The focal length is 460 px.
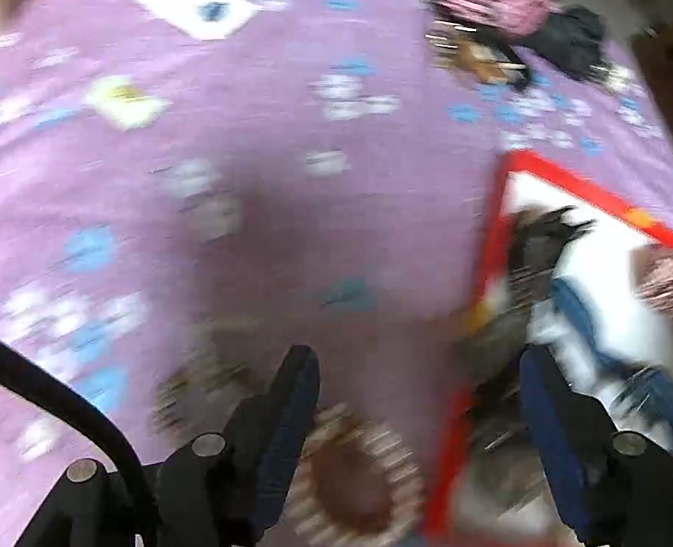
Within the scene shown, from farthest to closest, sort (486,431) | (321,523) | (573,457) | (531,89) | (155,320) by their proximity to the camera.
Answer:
(531,89), (155,320), (321,523), (486,431), (573,457)

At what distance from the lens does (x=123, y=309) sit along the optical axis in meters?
0.22

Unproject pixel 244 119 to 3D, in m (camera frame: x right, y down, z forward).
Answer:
(-0.062, -0.098, 0.281)

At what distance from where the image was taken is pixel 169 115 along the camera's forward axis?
0.879 ft

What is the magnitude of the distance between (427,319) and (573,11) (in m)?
0.37

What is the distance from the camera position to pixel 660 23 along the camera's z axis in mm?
2326

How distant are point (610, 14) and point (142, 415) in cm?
322.0

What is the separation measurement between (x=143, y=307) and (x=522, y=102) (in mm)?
346

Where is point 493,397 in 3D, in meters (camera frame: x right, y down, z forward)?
(0.064, 0.053, 0.177)

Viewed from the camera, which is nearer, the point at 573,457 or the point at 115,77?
the point at 573,457

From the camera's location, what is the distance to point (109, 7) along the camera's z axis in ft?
0.95

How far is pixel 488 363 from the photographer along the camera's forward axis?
18.3cm

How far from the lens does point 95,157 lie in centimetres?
24.4

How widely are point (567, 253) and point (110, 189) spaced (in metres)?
0.30

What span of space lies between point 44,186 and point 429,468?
27.0 centimetres

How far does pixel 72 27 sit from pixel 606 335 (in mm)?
462

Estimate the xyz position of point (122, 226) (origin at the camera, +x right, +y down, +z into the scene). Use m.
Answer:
(-0.121, -0.024, 0.235)

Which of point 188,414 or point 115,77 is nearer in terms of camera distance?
point 188,414

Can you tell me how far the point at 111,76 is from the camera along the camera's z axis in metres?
0.26

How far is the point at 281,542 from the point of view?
0.19 m

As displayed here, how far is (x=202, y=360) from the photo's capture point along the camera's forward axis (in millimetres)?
220

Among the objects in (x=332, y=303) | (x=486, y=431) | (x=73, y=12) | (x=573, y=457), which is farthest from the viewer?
(x=73, y=12)

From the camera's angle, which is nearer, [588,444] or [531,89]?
[588,444]
